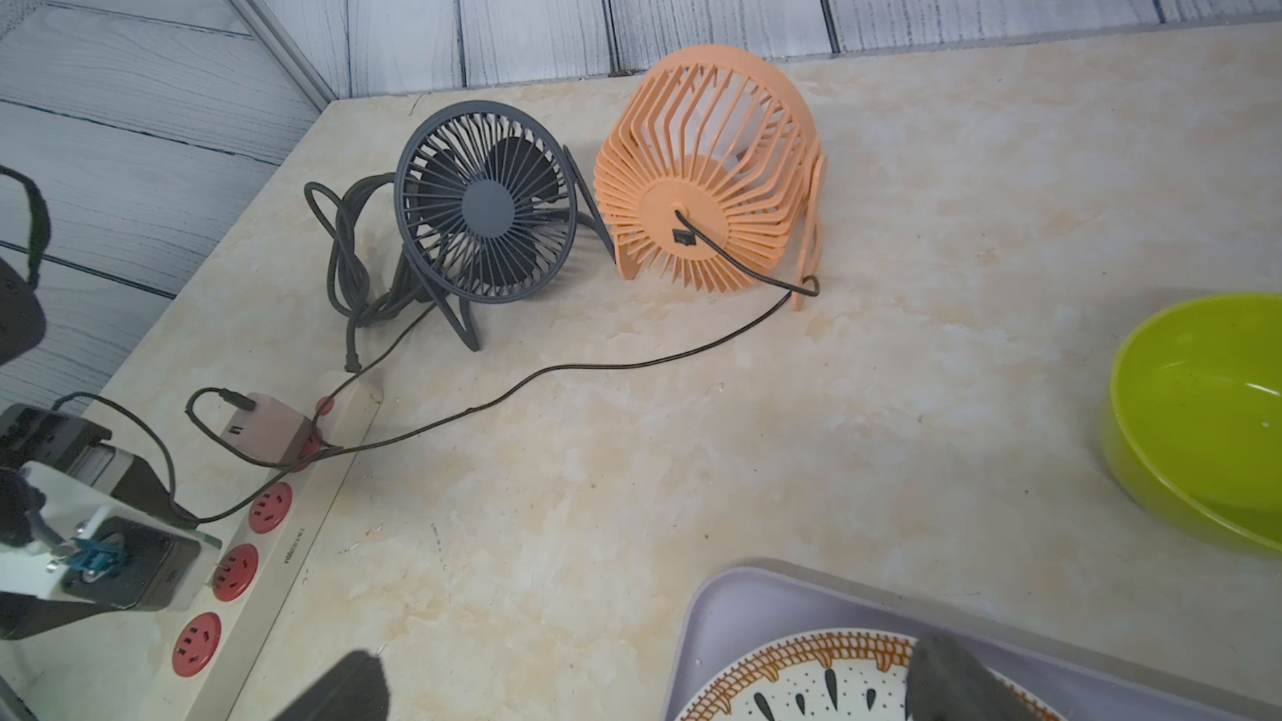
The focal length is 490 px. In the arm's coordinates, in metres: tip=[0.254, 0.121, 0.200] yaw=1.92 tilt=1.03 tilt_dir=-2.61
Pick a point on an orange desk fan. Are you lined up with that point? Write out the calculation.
Orange desk fan: pixel (711, 151)
Where the gripper would land if lowered vertically: (729, 682)
Offset right in the picture ≈ 0.025 m (as if seen from straight overhead; perspective puts the point's pixel left of the landing spot)
Offset up in the picture ≈ 0.254 m
Picture right, in the arm's axes = (cos(yaw), sin(yaw)) = (cos(1.92), sin(1.92)) = (-0.342, 0.940)
Picture up, in the arm's axes = (-sin(yaw), cos(yaw)) = (-0.940, -0.342)
Move = offset right * picture right + offset up * picture up = 0.025 * (-0.342, 0.940) + 0.254 * (-0.940, -0.342) = (-0.247, -0.063) m
Goal = tip + move = (0.254, 0.121) + (-0.247, -0.063) = (0.007, 0.058) m
Length of the move = sqrt((-0.247)^2 + (-0.063)^2) = 0.255 m
Lined up (within 0.02 m)? 0.255 >= 0.02, so no
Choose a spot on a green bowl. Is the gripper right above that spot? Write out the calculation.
Green bowl: pixel (1173, 402)
Where the gripper would land if lowered vertically: (729, 682)
Offset right in the picture ≈ 0.226 m
Offset up in the picture ≈ 0.111 m
Picture right, in the arm's axes = (cos(yaw), sin(yaw)) = (cos(1.92), sin(1.92)) = (-0.342, 0.940)
Picture up, in the arm's axes = (-sin(yaw), cos(yaw)) = (-0.940, -0.342)
Move = offset right * picture right + offset up * picture up = 0.226 * (-0.342, 0.940) + 0.111 * (-0.940, -0.342) = (-0.182, 0.174) m
Goal = tip + move = (0.254, 0.121) + (-0.182, 0.174) = (0.072, 0.295) m
Length of the move = sqrt((-0.182)^2 + 0.174^2) = 0.252 m
Lined up (within 0.02 m)? 0.252 >= 0.02, so no
